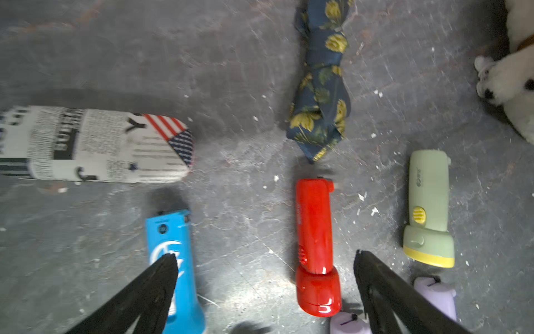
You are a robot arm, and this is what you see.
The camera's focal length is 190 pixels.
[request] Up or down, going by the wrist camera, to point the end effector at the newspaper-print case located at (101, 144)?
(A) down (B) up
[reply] B
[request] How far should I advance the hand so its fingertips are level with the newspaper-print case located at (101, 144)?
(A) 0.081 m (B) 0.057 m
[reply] A
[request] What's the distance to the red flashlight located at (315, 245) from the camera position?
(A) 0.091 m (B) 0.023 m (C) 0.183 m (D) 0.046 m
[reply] C
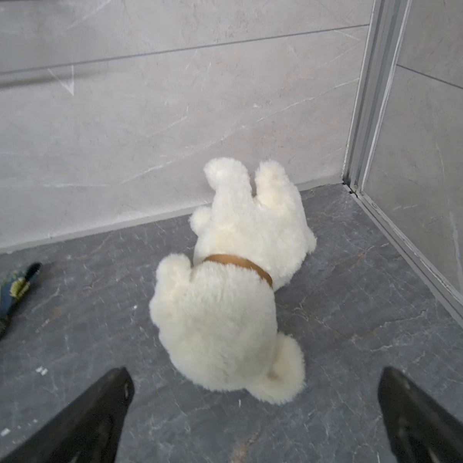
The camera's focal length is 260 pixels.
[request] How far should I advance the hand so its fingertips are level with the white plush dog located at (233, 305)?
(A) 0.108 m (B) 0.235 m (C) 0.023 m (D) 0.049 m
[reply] A
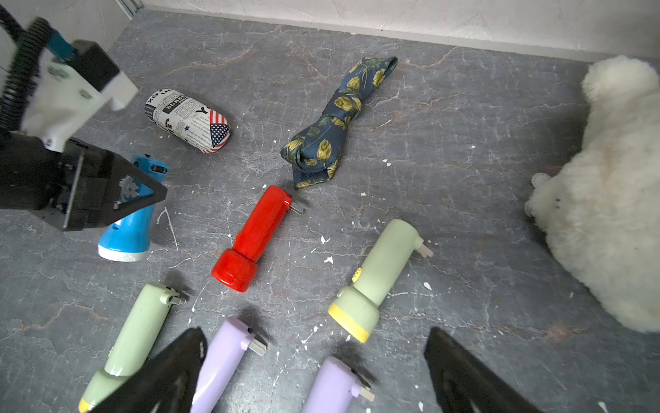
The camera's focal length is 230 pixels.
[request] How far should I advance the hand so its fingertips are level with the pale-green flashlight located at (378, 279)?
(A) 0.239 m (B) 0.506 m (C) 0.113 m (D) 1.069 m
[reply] C
